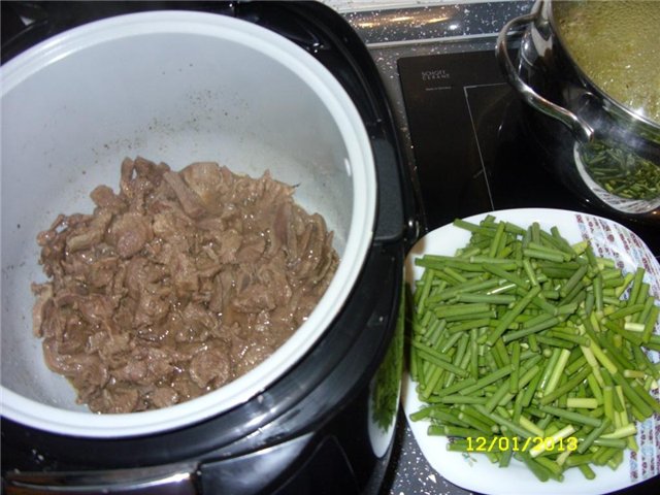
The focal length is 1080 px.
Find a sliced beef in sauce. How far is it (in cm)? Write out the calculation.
Position in the image: (176, 283)
Opposite edges: (42, 340), (323, 221)
Span in the image = √((323 − 42)² + (340 − 221)²) = 305 px
Physical span ≈ 19.9 cm
Depth = focal length × physical span ÷ span in the image = 1080 × 19.9 ÷ 305 = 70.5 cm
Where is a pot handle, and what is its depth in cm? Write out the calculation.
Position in the image: (529, 92)
Opposite edges: (499, 32), (583, 142)
Span in the image = √((583 − 499)² + (142 − 32)²) = 138 px
Physical span ≈ 10.0 cm
Depth = focal length × physical span ÷ span in the image = 1080 × 10.0 ÷ 138 = 78.3 cm
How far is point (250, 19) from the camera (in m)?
0.688
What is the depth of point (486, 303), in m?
0.773
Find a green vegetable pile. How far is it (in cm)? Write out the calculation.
Position in the image: (533, 350)
Opposite edges: (422, 257), (636, 444)
Span in the image = √((636 − 422)² + (444 − 257)²) = 284 px
Physical span ≈ 20.1 cm
Depth = focal length × physical span ÷ span in the image = 1080 × 20.1 ÷ 284 = 76.4 cm
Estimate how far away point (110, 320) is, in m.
0.693
